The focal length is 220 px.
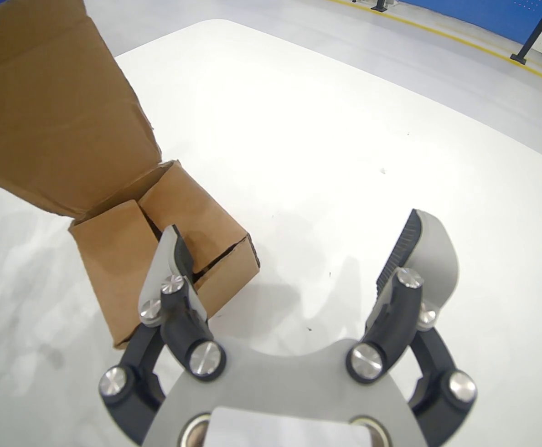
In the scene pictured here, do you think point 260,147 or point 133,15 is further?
point 133,15

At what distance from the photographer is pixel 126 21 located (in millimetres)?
2289

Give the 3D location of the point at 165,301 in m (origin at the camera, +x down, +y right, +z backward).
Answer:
(0.029, -0.037, -0.082)

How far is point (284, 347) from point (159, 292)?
0.12 m

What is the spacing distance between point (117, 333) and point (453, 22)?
3441 millimetres

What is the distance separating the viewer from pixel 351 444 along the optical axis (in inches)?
1.76

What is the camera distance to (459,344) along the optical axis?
6.34 inches

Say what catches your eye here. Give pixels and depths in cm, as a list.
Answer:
- carton (104, 255): 12.8 cm

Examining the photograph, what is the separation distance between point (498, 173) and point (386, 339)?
31.7 cm

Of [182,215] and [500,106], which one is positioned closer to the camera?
[182,215]

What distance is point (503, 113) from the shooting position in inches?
50.97

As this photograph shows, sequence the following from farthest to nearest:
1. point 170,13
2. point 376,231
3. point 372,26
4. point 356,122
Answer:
1. point 170,13
2. point 372,26
3. point 356,122
4. point 376,231

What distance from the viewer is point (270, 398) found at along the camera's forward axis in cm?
5.4

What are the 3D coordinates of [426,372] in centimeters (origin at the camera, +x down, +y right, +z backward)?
(5.2, 5.4, -7.1)

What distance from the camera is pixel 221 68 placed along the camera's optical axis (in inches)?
14.22

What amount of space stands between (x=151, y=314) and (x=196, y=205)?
0.237 feet

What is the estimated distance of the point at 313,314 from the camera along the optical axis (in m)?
0.18

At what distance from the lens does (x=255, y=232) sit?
0.707ft
